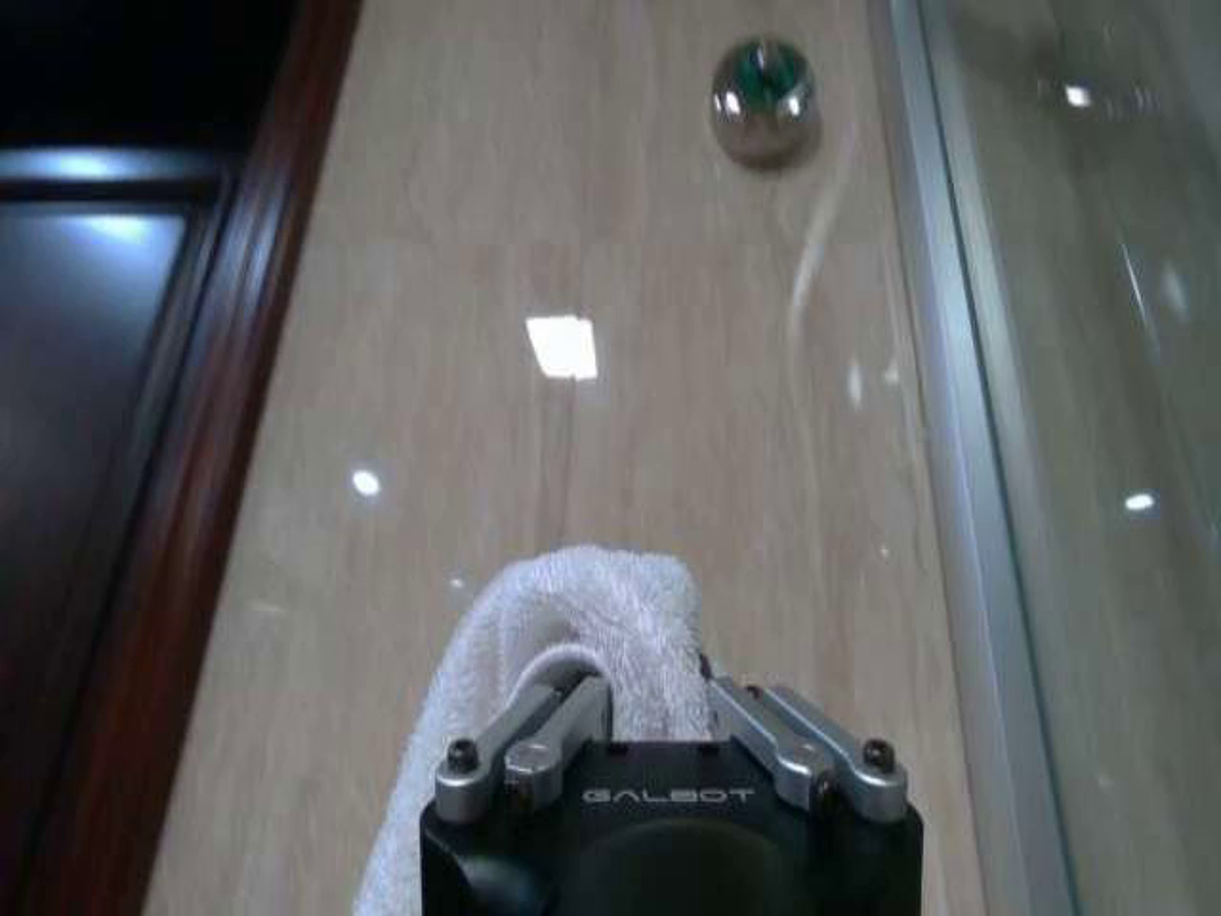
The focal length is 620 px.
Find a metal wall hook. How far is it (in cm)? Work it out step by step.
Location: (765, 94)
Edge pixels: (712, 106), (813, 96)
Apparent span = √((813 − 712)² + (106 − 96)²) = 101 px
Actual span ≈ 8.2 cm
Distance from the camera = focal length × actual span ÷ apparent span = 620 × 8.2 ÷ 101 = 50.3 cm
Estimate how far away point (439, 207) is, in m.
0.535
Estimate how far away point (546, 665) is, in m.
0.173
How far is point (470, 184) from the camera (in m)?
0.541
